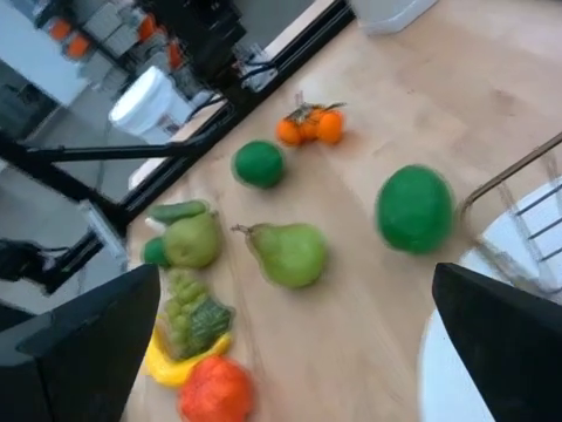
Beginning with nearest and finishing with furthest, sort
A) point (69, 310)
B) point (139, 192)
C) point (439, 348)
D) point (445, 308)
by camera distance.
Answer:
point (69, 310) < point (445, 308) < point (439, 348) < point (139, 192)

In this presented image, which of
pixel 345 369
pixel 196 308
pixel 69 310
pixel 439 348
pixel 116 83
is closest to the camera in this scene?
pixel 69 310

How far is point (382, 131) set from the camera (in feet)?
1.598

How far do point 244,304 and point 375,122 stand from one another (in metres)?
0.289

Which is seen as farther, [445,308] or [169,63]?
[169,63]

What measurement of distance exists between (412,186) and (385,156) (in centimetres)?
12.9

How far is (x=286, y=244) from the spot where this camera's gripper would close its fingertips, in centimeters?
28.9

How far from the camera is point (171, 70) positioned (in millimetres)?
2673

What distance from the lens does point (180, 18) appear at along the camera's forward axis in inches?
24.04

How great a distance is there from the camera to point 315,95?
2.048 feet

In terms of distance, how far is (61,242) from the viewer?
128.51 inches

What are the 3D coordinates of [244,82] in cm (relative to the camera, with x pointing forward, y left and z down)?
(71.4, 7.1, -24.2)

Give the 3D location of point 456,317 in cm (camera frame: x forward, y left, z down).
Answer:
(9.8, -4.4, 2.7)

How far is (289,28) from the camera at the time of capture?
2.668 feet

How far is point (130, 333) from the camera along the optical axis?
8.6 cm

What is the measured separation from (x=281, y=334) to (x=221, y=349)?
0.259ft

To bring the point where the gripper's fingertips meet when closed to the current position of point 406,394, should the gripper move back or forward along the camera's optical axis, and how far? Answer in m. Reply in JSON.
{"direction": "forward", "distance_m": 0.199}

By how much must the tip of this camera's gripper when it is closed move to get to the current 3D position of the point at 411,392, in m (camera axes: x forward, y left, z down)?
(0.198, -0.100, 0.126)

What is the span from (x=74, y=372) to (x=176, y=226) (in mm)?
482

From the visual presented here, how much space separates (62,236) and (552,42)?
3.722m

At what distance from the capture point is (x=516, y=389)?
7.9 cm

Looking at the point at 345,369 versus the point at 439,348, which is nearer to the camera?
the point at 439,348

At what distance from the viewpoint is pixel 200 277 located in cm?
55.3

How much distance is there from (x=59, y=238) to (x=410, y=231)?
369.2cm

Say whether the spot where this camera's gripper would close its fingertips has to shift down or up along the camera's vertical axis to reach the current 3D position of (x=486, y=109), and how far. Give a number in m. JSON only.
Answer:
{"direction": "up", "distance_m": 0.126}

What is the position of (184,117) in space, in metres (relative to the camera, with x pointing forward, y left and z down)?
(2.444, 0.633, -0.608)

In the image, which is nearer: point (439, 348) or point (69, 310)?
point (69, 310)
